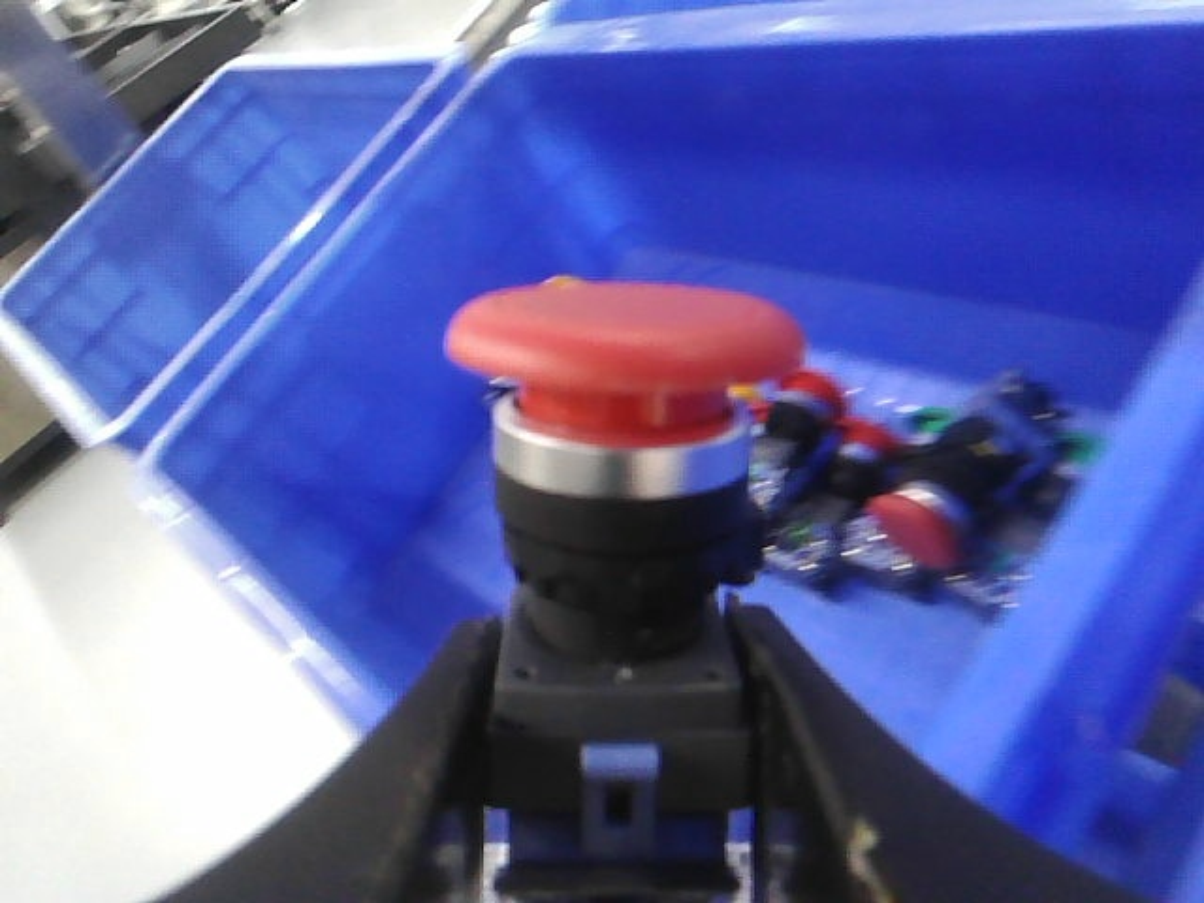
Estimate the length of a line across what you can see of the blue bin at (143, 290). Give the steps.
Physical size ≈ 32.5 cm
Edges: (47, 397), (345, 61)
Size in pixels = √((345 − 47)² + (397 − 61)²) = 449 px
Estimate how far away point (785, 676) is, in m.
0.093
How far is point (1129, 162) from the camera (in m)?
0.339
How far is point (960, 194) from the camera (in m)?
0.405
